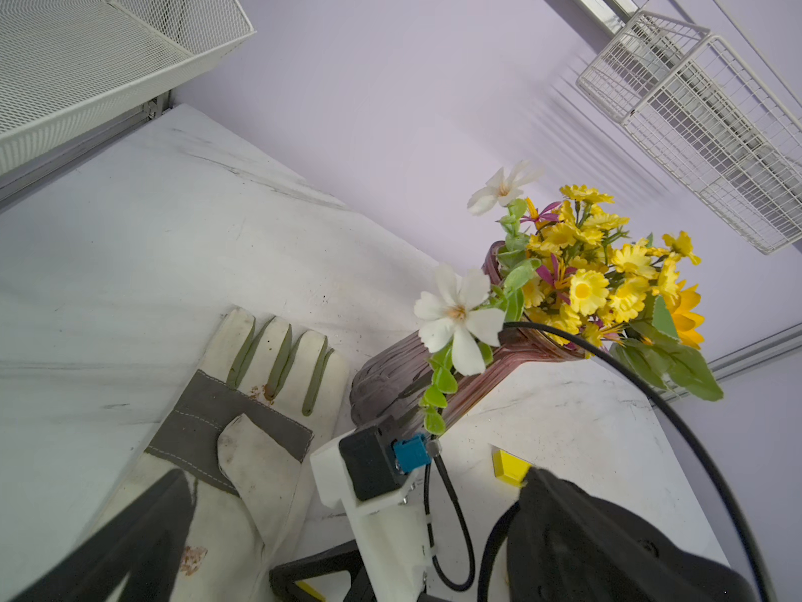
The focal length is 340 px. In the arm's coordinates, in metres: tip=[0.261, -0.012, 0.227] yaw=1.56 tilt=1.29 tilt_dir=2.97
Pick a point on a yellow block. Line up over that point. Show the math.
Yellow block: pixel (512, 467)
Where the gripper would land: (203, 586)
Gap right in the image ≈ 0.336 m
Gap up in the image ≈ 0.128 m
Image right, in the arm's axes = (cos(yaw), sin(yaw)) = (cos(1.56), sin(1.56)) = (0.011, 1.000)
Image up, in the arm's axes = (-sin(yaw), cos(yaw)) = (-1.000, 0.011)
Move = gap right * image right + gap up * image up = 0.336 * (0.011, 1.000) + 0.128 * (-1.000, 0.011) = (-0.124, 0.337) m
Target = tip + move = (0.261, -0.012) + (-0.124, 0.337) = (0.137, 0.325) m
Length of the move = sqrt((-0.124)^2 + 0.337^2) = 0.359 m
Already lined up (within 0.02 m)? 0.359 >= 0.02, so no
